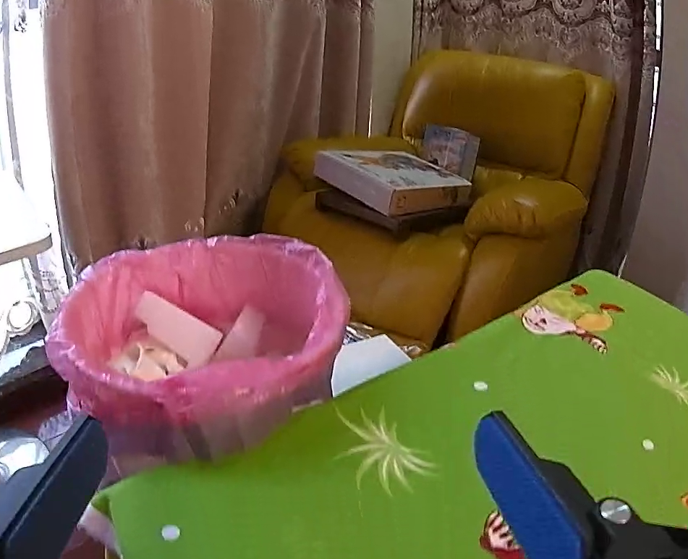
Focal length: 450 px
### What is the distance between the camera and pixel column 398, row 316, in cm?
108.8 centimeters

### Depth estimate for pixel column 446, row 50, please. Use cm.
166.3 centimeters

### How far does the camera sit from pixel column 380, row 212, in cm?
111.9 centimeters

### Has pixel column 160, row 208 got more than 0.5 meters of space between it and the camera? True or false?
true

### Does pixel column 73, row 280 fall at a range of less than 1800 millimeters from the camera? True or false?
true

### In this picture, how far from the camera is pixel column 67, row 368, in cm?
25.7 centimeters

